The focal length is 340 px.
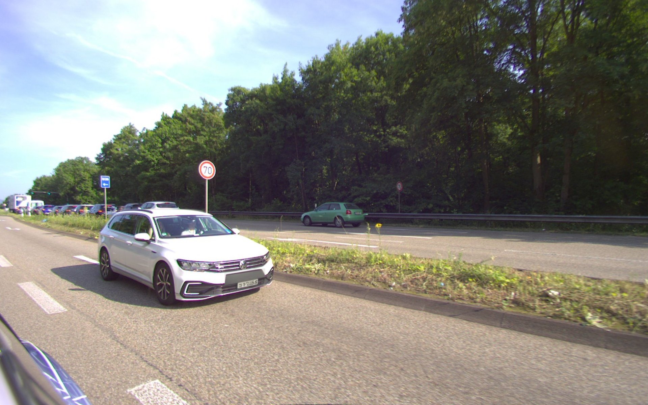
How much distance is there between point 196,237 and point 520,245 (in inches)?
360

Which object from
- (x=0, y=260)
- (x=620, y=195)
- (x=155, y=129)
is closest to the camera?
(x=0, y=260)

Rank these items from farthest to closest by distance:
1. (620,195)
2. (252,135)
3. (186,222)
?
(252,135), (620,195), (186,222)

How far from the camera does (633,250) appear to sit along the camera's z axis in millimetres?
8689

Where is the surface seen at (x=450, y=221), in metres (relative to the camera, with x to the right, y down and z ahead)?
(7.77, 1.16, 19.84)

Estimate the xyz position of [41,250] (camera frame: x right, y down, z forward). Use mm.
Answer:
(-10342, 1766, 12523)

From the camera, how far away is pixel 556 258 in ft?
24.5

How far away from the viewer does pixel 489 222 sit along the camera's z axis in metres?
18.6

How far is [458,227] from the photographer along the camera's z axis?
17543 millimetres

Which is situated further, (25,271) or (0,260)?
(0,260)

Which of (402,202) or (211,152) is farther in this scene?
(211,152)

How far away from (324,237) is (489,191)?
13105mm

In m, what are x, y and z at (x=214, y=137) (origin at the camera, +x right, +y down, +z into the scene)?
(-13.36, -7.88, 42.88)

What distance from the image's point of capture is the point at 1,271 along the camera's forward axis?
8.16 meters

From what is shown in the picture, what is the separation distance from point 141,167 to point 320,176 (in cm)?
3577

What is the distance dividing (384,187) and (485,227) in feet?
27.3

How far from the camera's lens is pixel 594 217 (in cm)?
1399

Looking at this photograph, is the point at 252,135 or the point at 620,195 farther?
the point at 252,135

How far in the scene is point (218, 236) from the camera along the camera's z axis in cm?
675

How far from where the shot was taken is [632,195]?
15945mm

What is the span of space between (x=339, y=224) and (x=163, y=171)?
4036 cm

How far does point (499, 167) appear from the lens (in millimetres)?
21882

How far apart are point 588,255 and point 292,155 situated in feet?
82.3
